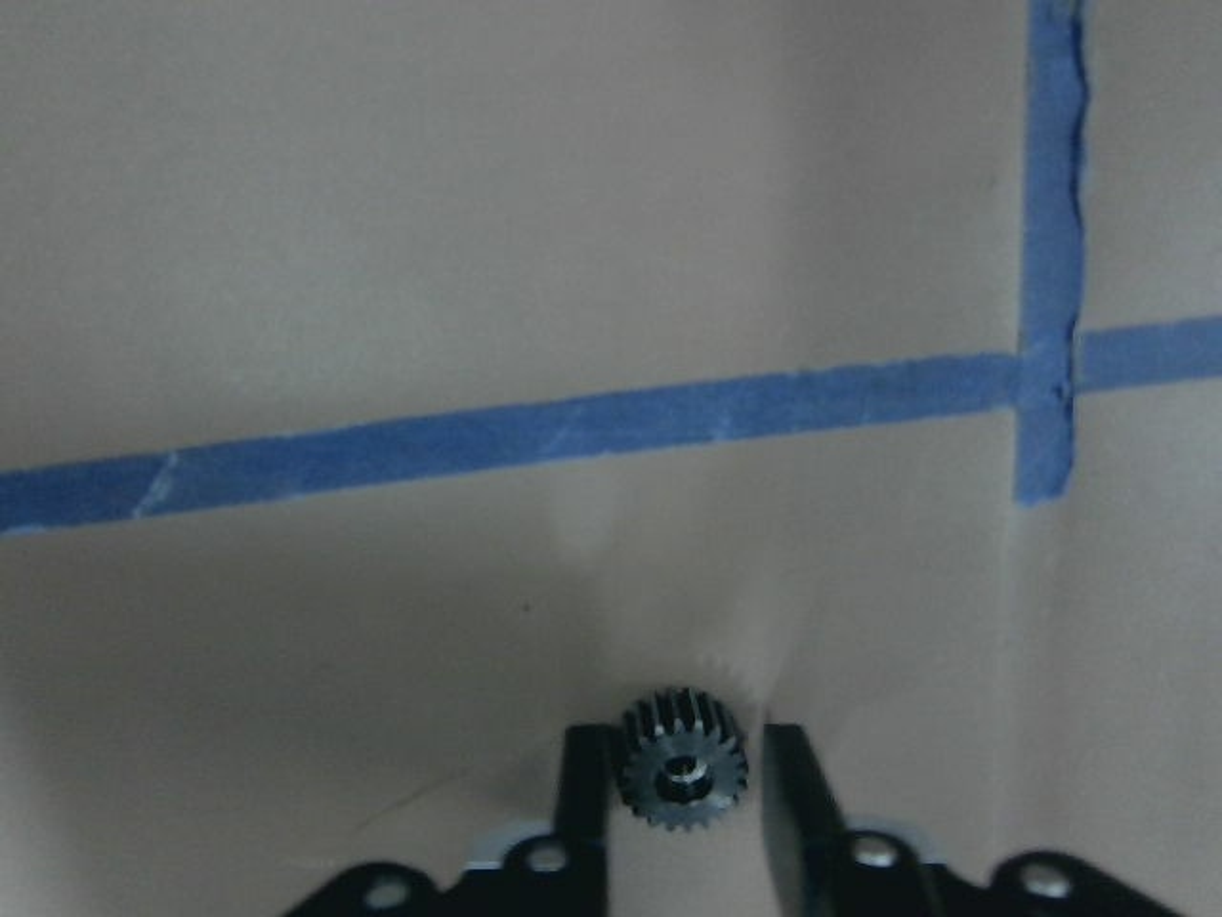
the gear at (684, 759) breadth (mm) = 21
